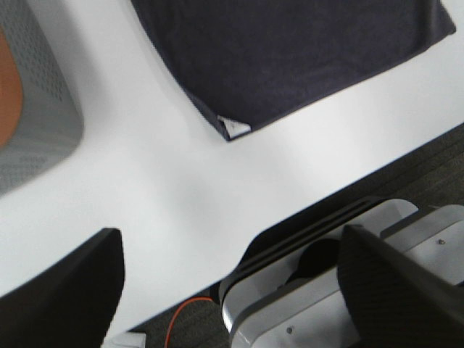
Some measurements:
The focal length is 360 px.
Shift the hand to face the towel at <291, 50>: how much over and up or down?
a) left 7.4cm, then down 4.2cm
b) left 7.4cm, then up 4.2cm
c) right 7.4cm, then up 4.2cm
d) right 7.4cm, then down 4.2cm
c

How far in front of the end effector tip, along its axis, is the towel at <291, 50>?
a) 48.6cm
b) 32.6cm
c) 21.8cm
d) 72.4cm
b

